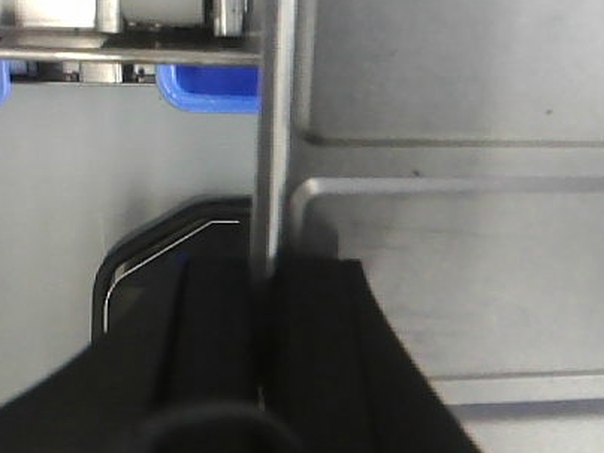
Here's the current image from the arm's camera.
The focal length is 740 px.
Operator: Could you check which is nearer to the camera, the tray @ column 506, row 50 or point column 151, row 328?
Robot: point column 151, row 328
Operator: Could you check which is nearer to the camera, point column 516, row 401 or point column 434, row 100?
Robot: point column 434, row 100
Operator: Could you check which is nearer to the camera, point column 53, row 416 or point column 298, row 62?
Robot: point column 53, row 416
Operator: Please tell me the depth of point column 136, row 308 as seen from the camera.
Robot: 99mm
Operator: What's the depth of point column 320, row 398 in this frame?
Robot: 83mm
